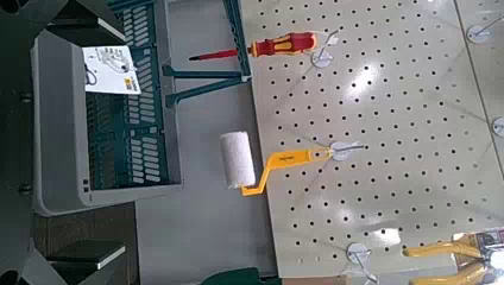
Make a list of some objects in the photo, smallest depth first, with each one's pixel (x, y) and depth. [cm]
- white paper card: [108, 69]; 33.0 cm
- dark green object: [126, 141]; 35.4 cm
- yellow paint roller: [235, 149]; 36.9 cm
- red screwdriver: [291, 44]; 39.9 cm
- metal pegboard hook: [357, 253]; 42.7 cm
- metal pegboard hook: [341, 150]; 45.0 cm
- white pegboard: [399, 83]; 46.3 cm
- metal pegboard hook: [477, 35]; 46.3 cm
- metal pegboard hook: [321, 57]; 47.8 cm

